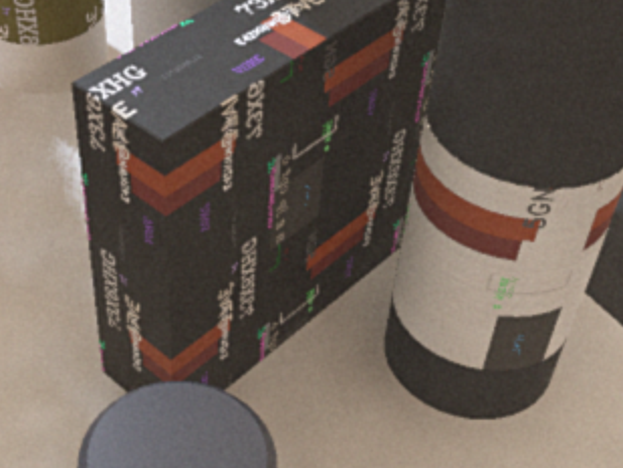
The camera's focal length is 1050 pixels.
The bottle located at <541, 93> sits 0.402 metres from the camera.
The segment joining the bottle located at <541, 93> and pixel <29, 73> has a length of 0.409 metres.
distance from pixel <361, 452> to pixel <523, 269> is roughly 0.126 metres
